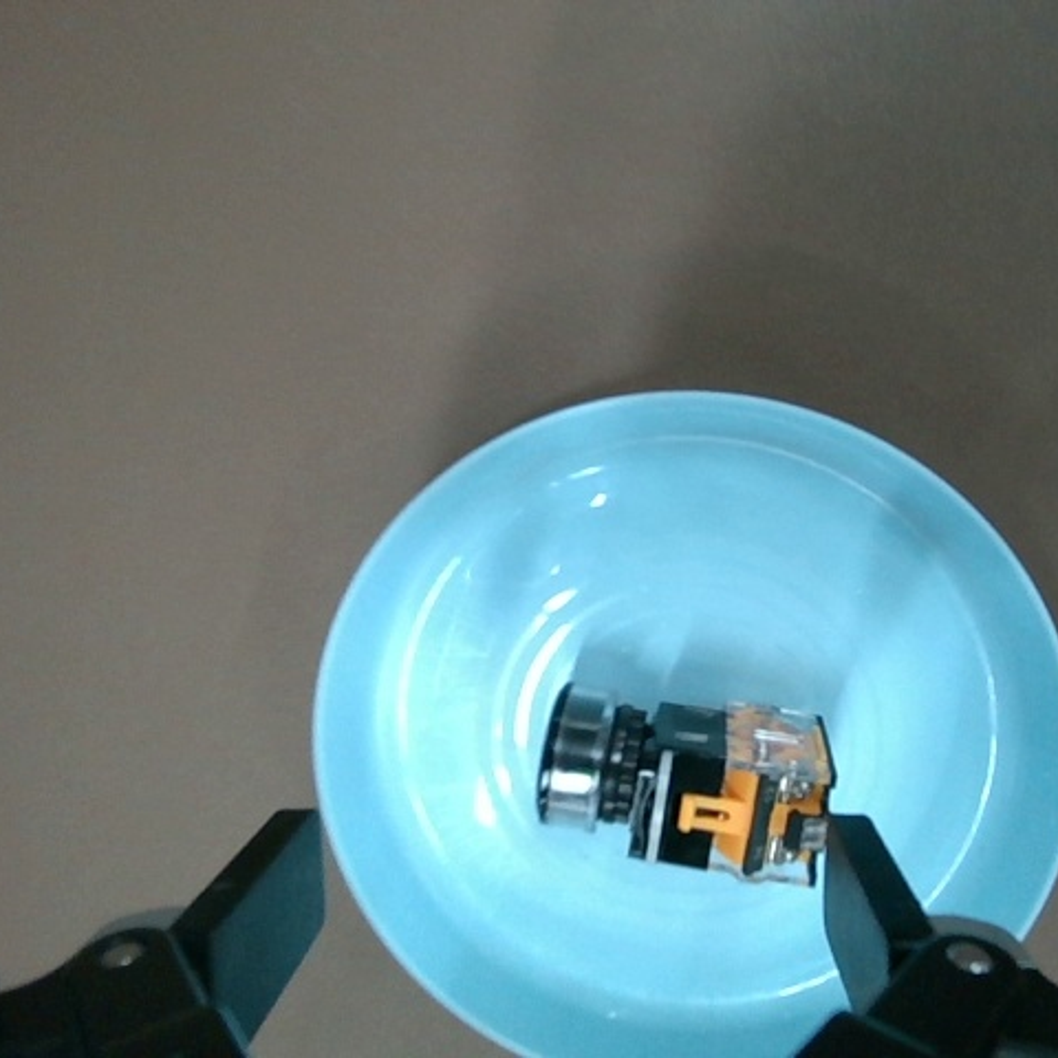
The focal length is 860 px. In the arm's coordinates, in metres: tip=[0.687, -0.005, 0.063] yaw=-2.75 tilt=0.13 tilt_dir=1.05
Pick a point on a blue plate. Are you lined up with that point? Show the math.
Blue plate: at (704, 549)
Spot straight below the gripper: (595, 789)
Gap right in the image ≈ 0.025 m
Gap up in the image ≈ 0.052 m
Image right, in the arm's axes = (cos(yaw), sin(yaw)) = (cos(-2.75), sin(-2.75)) = (-0.924, -0.382)
Image up, in the arm's axes = (-sin(yaw), cos(yaw)) = (0.382, -0.924)
Move = gap right × image right + gap up × image up = 0.025 × (-0.924, -0.382) + 0.052 × (0.382, -0.924) = (-0.003, -0.058) m
New position = tip + move = (0.687, -0.005) + (-0.003, -0.058) = (0.684, -0.063) m
Length of the move = √((-0.003)² + (-0.058)²) = 0.058 m
Lined up (within 0.02 m)? 0.058 ≥ 0.02, so no
